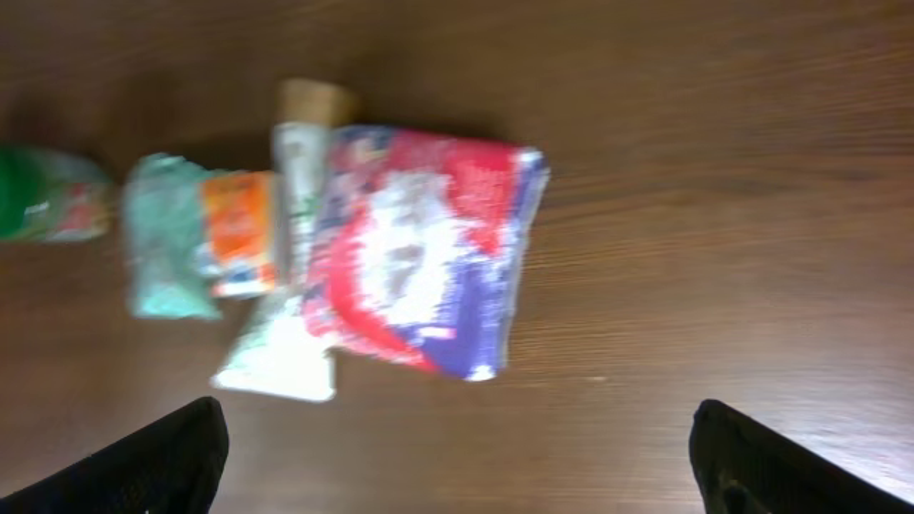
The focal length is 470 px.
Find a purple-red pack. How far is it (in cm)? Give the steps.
Pixel: (433, 194)
Opposite edges: (393, 361), (445, 136)
Size in the image = √((445 − 393)² + (361 − 136)²) = 231 px
Real size ≈ 13.2 cm
Distance from the camera = focal length × real size ÷ size in the image = 470 × 13.2 ÷ 231 = 26.9 cm
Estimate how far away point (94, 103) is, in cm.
38.4
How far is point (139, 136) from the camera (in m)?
0.374
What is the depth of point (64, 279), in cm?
39.1
